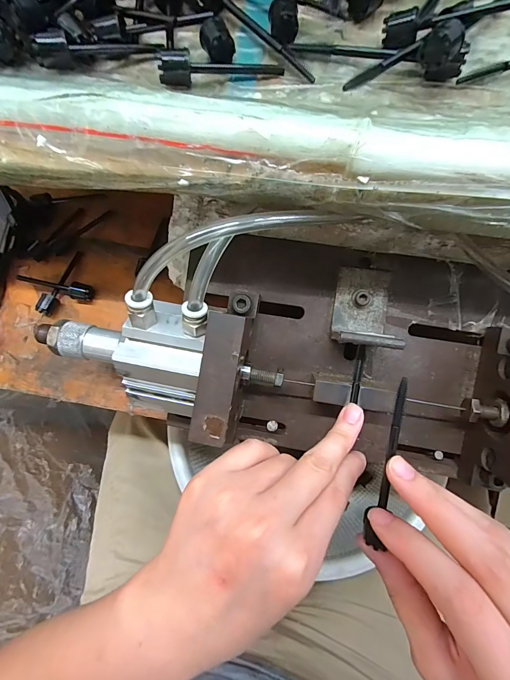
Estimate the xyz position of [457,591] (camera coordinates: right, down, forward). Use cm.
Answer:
(7.7, 9.5, 12.8)

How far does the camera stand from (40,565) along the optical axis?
515mm

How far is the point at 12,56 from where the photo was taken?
0.175 m

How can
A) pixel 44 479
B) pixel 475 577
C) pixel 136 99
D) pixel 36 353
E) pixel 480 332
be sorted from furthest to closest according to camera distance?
pixel 44 479, pixel 36 353, pixel 480 332, pixel 136 99, pixel 475 577

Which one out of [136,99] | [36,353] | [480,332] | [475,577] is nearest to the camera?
[475,577]

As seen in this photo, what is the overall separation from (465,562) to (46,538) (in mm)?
605

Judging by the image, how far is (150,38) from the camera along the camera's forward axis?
0.191 meters

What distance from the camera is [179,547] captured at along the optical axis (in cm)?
15.9

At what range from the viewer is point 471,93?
171 mm

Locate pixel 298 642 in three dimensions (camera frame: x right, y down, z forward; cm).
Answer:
(4.4, 30.3, 33.8)

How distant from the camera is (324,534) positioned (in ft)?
0.501

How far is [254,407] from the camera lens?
0.812 feet

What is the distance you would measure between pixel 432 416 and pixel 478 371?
4.4cm

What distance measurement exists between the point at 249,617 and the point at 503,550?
106mm

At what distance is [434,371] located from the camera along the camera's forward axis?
0.233 metres

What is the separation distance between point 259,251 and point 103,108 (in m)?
0.125

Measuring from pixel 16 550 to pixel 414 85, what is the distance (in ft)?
2.363

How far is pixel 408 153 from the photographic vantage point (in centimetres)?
14.6

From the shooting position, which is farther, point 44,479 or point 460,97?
point 44,479

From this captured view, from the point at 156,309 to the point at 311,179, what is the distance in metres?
0.110

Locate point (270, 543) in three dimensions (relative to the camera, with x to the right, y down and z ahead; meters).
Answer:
(0.006, 0.084, 0.139)

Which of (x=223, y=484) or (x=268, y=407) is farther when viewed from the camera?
(x=268, y=407)

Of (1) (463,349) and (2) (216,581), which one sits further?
(1) (463,349)
